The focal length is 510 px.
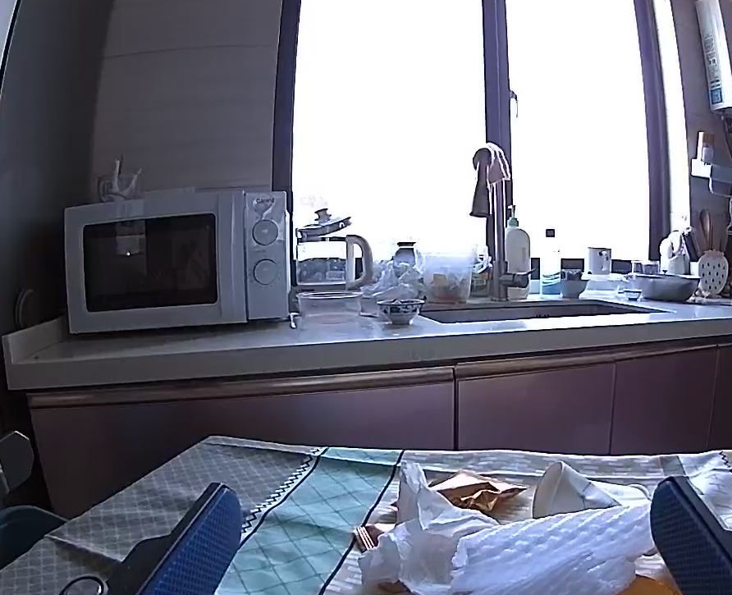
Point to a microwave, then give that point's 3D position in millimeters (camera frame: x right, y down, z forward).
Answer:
(178, 263), at (-354, -69, 904)

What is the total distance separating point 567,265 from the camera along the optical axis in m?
1.434

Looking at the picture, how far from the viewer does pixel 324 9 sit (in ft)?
4.646

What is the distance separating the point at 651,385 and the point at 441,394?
477mm

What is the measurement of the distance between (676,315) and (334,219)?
0.860 metres

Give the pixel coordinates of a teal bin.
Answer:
(22, 521)

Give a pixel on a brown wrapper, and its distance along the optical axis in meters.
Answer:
(482,488), 0.402 meters

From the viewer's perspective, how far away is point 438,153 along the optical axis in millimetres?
1515

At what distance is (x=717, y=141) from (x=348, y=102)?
4.669ft

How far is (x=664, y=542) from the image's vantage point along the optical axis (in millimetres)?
84

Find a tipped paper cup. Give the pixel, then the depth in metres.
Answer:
(560, 488), 0.291 metres

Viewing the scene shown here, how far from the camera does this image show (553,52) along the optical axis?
158.6 cm

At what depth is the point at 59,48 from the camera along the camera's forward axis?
83.9 cm

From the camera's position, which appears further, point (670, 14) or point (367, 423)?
point (670, 14)

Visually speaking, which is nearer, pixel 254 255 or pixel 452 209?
pixel 254 255

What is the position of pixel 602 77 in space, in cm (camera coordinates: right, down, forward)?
(85.9, -86.4, 163.6)

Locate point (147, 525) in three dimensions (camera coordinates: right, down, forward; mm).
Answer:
(-195, 187, 373)

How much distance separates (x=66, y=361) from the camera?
68.3 cm

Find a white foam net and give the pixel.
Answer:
(539,574)

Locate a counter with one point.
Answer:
[276,353]

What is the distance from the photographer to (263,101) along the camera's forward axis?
50.52 inches

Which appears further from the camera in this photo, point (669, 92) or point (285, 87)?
point (669, 92)

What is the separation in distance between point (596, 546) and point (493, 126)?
1.526m
